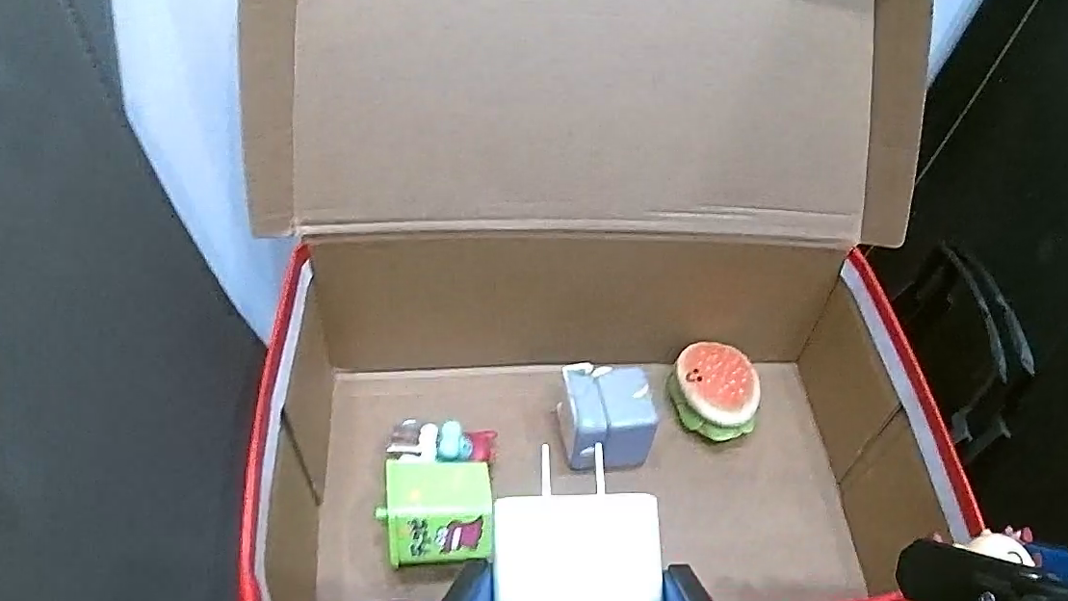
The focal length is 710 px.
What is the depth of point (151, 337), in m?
0.277
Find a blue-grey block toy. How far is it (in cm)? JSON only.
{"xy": [610, 416], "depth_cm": 38.0}
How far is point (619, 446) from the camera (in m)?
0.393
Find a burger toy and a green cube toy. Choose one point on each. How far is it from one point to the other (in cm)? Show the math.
Burger toy: pixel (716, 392), depth ~ 41.2 cm
Green cube toy: pixel (436, 522), depth ~ 32.7 cm
Offset across the image ~ 15.9 cm
Depth offset = 41.2 - 32.7 = 8.5 cm
Straight-line distance = sqrt(offset across the image**2 + depth offset**2) = sqrt(15.9**2 + 8.5**2) = 18.0 cm
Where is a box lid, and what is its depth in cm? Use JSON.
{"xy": [590, 55], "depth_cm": 32.7}
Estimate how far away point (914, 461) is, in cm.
34.3
